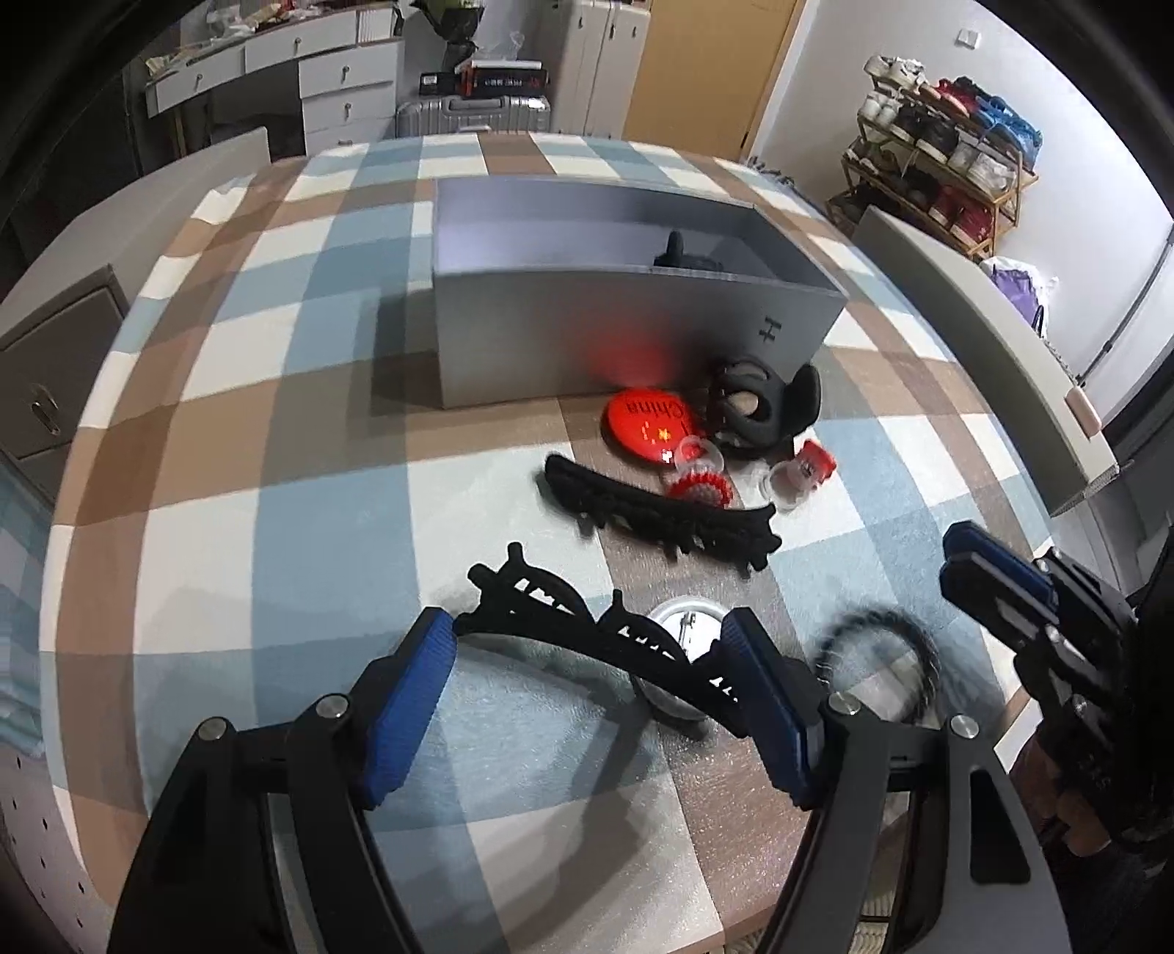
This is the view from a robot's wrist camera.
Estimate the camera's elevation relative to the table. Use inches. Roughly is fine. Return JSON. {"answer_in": 6}
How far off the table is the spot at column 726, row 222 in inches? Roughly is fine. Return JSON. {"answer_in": 2}
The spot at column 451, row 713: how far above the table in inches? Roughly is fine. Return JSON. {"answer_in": 0}
